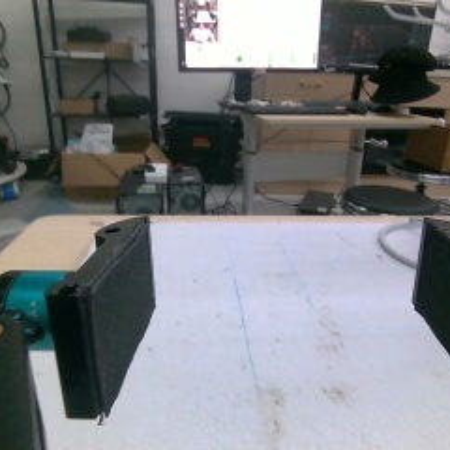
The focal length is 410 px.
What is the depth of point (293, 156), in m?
2.03
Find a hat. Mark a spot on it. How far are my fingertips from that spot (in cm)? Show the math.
Where the fingertips would meet: pixel (280, 251), depth ≈ 11.4 cm
Hat: pixel (402, 79), depth ≈ 164.1 cm
Ahead = object depth - fingertip depth = 164.1 - 11.4 = 152.7 cm
Right of the fingertips ≈ 62.1 cm
Down from the fingertips ≈ -59.4 cm
Straight-line distance = sqrt(ahead^2 + right^2 + down^2) = sqrt(152.7^2 + 62.1^2 + (-59.4)^2) = 175.2 cm
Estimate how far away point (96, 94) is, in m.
3.05
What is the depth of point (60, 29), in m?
2.87
